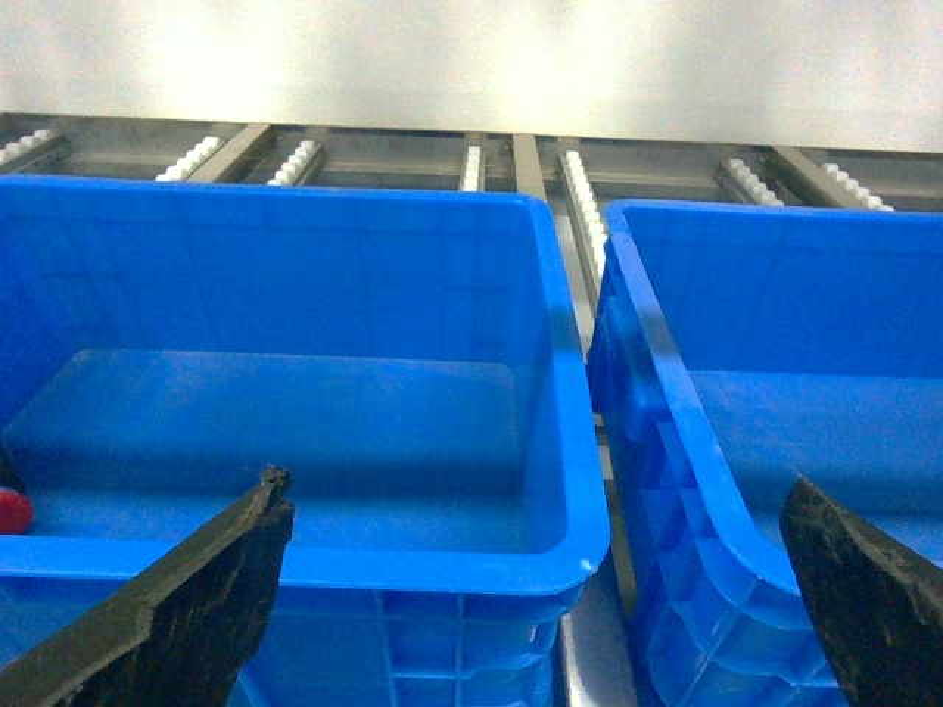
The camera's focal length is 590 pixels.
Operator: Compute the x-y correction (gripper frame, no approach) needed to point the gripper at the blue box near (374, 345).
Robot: 4.4 inches left; 6.9 inches down
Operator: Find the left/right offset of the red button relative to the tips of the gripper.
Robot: 12.5 inches left
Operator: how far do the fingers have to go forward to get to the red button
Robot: around 8.0 inches
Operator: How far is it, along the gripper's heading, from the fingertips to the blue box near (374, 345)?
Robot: around 15.1 inches
